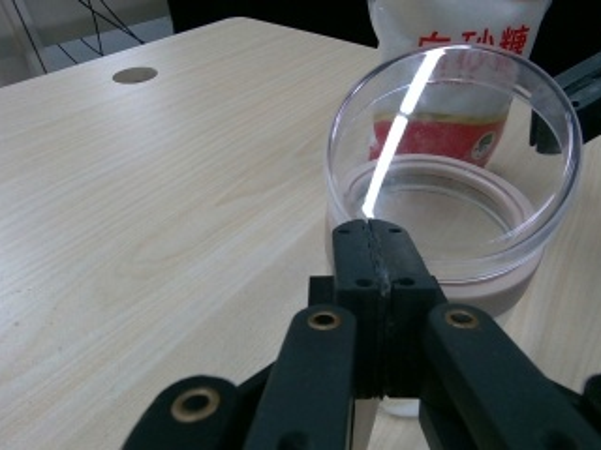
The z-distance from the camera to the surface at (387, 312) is 80 millimeters.
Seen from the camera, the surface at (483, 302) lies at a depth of 105 millimeters.
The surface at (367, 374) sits 80 millimeters from the camera.
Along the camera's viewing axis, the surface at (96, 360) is 213 millimeters out.
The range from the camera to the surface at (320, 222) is 286 millimeters.
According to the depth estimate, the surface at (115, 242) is 276 millimeters from the camera.
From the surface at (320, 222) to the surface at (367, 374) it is 209 millimeters.
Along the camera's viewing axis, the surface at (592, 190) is 304 millimeters out.
